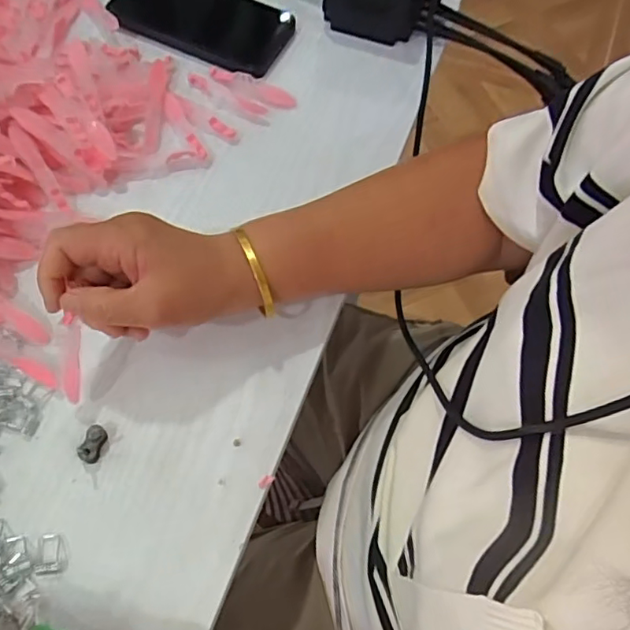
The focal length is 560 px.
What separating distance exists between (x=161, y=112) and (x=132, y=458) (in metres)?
0.276

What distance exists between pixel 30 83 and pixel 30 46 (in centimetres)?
8.2

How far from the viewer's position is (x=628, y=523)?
0.194 m

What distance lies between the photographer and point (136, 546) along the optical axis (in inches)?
12.43

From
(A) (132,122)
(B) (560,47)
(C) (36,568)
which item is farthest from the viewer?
(B) (560,47)

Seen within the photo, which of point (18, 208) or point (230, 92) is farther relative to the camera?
point (230, 92)

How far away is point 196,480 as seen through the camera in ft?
1.106

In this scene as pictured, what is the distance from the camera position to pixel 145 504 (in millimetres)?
327

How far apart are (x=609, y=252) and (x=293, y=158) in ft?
0.859

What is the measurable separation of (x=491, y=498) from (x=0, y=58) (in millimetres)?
472

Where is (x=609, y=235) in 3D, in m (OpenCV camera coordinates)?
(0.131, -0.034, 0.265)

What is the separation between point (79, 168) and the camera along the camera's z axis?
0.419 m

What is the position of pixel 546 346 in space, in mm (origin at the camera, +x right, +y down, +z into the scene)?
(109, 16, 275)

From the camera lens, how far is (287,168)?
0.452 m

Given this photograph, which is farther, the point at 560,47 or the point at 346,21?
the point at 560,47

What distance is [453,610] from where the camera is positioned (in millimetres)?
243

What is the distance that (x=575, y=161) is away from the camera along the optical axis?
12.06 inches

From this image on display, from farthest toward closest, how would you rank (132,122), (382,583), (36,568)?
(132,122)
(382,583)
(36,568)

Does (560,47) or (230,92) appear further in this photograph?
(560,47)

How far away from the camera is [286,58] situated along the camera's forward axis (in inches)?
19.80

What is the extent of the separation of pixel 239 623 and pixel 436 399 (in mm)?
261

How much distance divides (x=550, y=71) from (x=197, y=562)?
475mm

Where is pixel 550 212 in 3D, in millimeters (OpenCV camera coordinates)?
(131, -56, 333)
